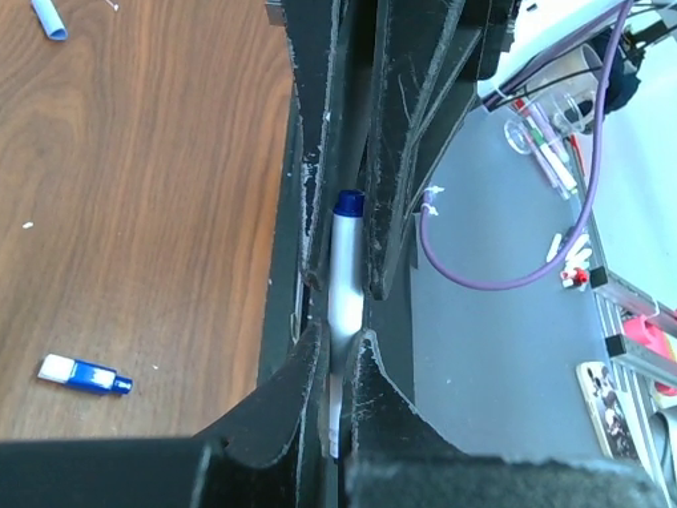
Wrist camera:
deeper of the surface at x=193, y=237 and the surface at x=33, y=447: surface at x=193, y=237
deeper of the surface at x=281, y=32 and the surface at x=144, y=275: surface at x=281, y=32
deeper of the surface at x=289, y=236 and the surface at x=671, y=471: surface at x=671, y=471
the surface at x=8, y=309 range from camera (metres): 0.288
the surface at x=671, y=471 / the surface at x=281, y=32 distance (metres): 0.978
